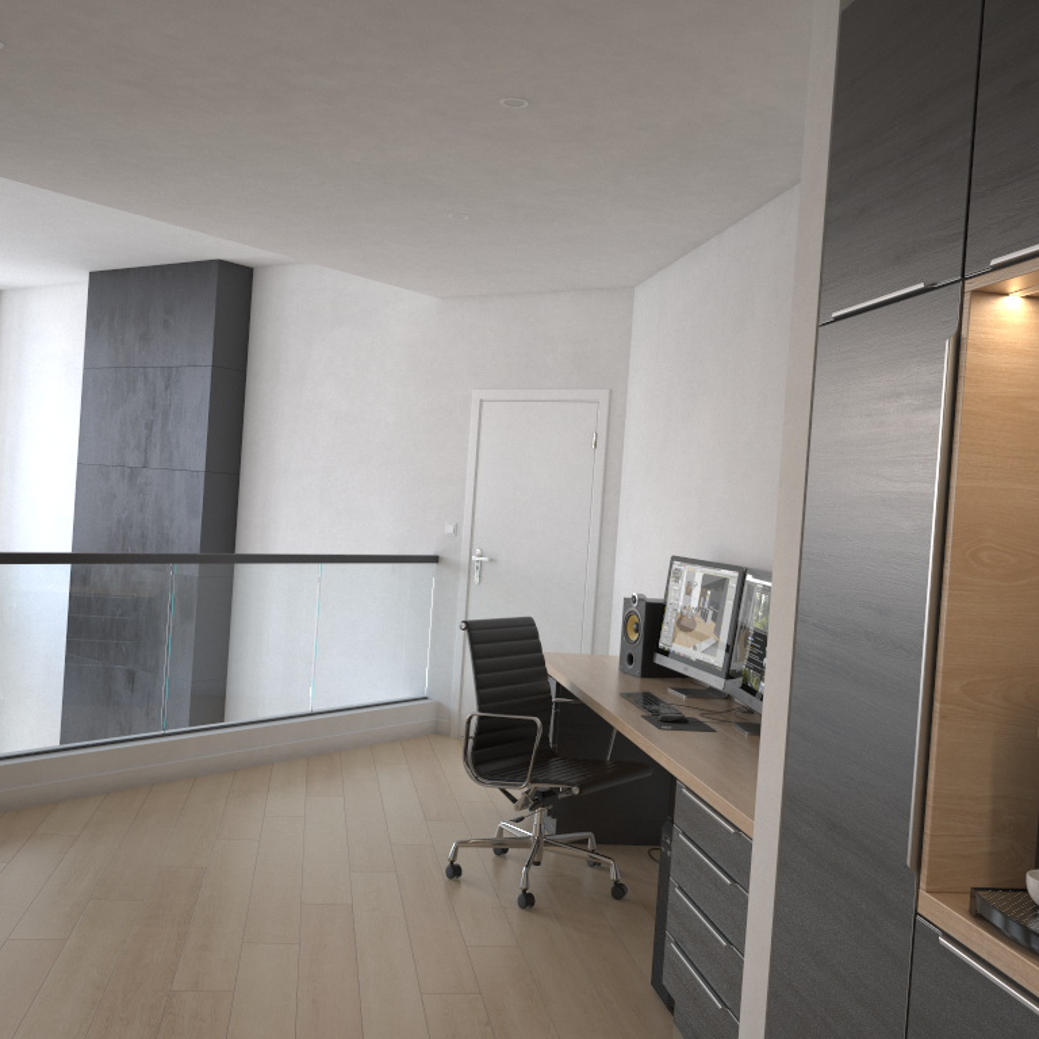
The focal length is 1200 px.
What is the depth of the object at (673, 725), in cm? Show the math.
Opposite edges: (641, 716), (714, 729)
Actual size ≈ 25.0 cm
Size in the image = √((714 - 641)² + (729 - 716)²) = 74 px
Distance from the camera = focal length × actual size / size in the image = 1200 × 25.0 / 74 = 405.4 cm
